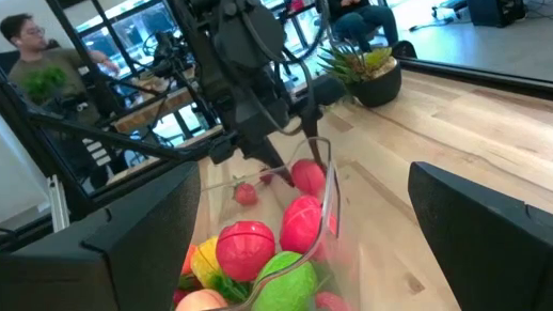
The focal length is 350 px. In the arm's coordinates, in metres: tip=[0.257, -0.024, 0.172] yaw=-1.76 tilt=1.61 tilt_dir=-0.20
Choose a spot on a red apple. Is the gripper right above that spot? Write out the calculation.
Red apple: at (246, 243)
Where the gripper would land: below the image
Offset right in the image ≈ -0.098 m
Offset up in the image ≈ 0.159 m
Image right, in the arm's axes = (cos(yaw), sin(yaw)) = (cos(-1.76), sin(-1.76)) = (-0.188, -0.982)
Image up, in the arm's axes = (-sin(yaw), cos(yaw)) = (0.982, -0.188)
Move = offset right · image right + offset up · image up = -0.098 · (-0.188, -0.982) + 0.159 · (0.982, -0.188) = (0.175, 0.066) m
Target = tip + move = (0.257, -0.024) + (0.175, 0.066) = (0.432, 0.042) m
Length of the move = √(0.175² + 0.066²) = 0.187 m
Lined up (within 0.02 m)? 0.187 ≥ 0.02, so no
